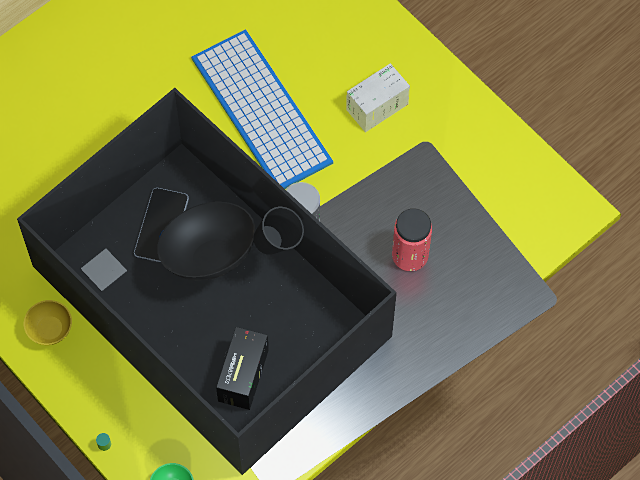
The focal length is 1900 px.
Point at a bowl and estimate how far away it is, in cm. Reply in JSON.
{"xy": [47, 322], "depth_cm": 368.5}
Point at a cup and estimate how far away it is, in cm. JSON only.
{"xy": [278, 231], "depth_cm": 362.0}
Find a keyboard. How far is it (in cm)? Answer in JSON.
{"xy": [262, 109], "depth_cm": 387.0}
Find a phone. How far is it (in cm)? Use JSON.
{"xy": [157, 220], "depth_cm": 376.7}
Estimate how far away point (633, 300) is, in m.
4.543
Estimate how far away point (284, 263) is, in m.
3.738
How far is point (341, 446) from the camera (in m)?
3.584
